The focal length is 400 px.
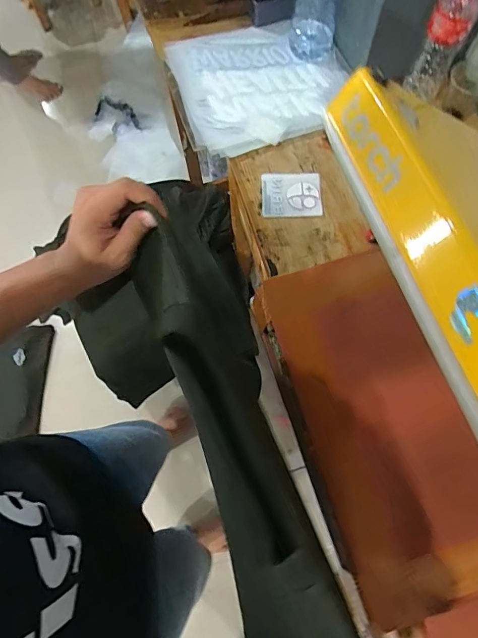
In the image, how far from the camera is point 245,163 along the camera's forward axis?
2.311 ft

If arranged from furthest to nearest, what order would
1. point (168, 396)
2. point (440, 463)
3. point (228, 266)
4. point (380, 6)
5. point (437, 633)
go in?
point (168, 396) → point (228, 266) → point (380, 6) → point (437, 633) → point (440, 463)

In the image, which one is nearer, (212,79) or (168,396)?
(212,79)

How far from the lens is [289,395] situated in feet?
1.542

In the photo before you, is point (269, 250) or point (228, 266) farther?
point (228, 266)

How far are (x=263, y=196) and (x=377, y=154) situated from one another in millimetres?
464

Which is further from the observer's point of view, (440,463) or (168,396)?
(168,396)

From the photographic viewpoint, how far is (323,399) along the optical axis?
45.7 centimetres

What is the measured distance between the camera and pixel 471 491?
40.7 cm

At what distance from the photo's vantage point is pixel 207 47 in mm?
793

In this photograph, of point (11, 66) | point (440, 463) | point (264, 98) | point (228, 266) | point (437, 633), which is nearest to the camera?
point (440, 463)

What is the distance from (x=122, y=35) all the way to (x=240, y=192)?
75.88 inches

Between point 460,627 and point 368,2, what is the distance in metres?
0.893

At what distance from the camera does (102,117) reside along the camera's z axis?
176.7cm

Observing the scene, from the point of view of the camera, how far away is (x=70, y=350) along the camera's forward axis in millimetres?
1465

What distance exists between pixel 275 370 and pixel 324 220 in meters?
0.313

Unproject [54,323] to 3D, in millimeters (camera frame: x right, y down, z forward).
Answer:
(-684, 18, 1473)

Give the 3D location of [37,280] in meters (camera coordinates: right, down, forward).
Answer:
(-0.180, -0.034, 0.354)

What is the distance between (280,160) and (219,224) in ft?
1.228

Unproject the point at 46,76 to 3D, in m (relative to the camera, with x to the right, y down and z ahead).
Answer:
(-0.944, -1.186, 1.948)

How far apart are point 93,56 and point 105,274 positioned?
1963 mm

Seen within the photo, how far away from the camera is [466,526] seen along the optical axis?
15.90 inches

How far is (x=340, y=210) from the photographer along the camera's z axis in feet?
2.193
